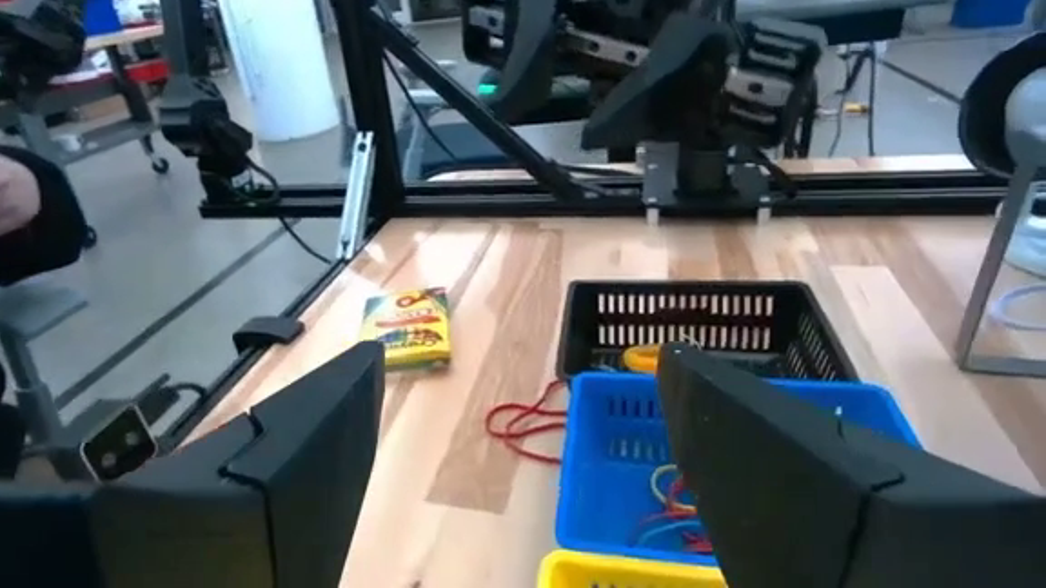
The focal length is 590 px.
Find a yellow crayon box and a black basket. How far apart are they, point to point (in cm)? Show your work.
Yellow crayon box: pixel (405, 316), depth ~ 49.5 cm
Black basket: pixel (758, 322), depth ~ 40.5 cm
Offset in the image plane ~ 25.1 cm
Depth offset = 49.5 - 40.5 = 9.0 cm
Distance = sqrt(offset in the image plane**2 + depth offset**2) = sqrt(25.1**2 + 9.0**2) = 26.7 cm
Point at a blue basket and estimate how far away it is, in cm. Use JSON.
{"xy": [616, 450], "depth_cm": 33.4}
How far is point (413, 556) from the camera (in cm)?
30.3
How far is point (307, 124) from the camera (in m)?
4.046
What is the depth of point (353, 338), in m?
0.496
